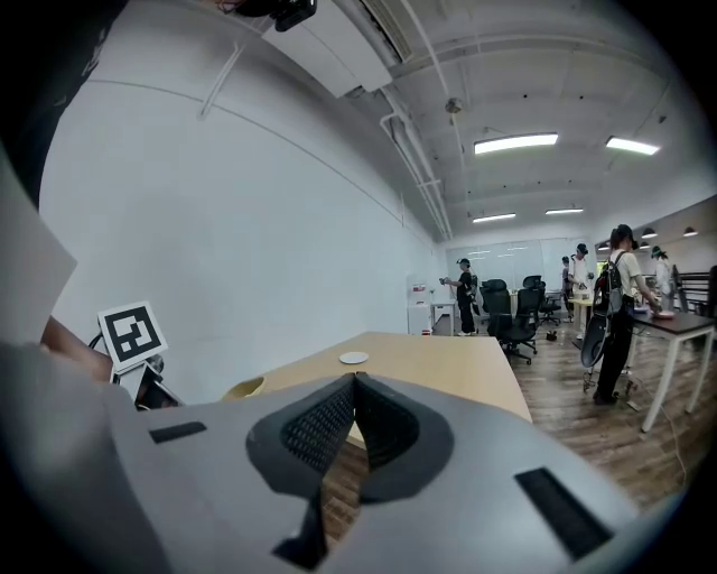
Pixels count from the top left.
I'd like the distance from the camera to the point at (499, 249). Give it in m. 3.95 m
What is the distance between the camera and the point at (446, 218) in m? 3.35 m
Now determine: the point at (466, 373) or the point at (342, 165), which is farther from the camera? The point at (342, 165)
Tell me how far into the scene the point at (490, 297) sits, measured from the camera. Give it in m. 1.92 m
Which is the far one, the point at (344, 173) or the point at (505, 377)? The point at (344, 173)
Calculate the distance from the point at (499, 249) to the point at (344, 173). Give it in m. 4.92 m
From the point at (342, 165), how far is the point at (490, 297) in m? 2.33 m
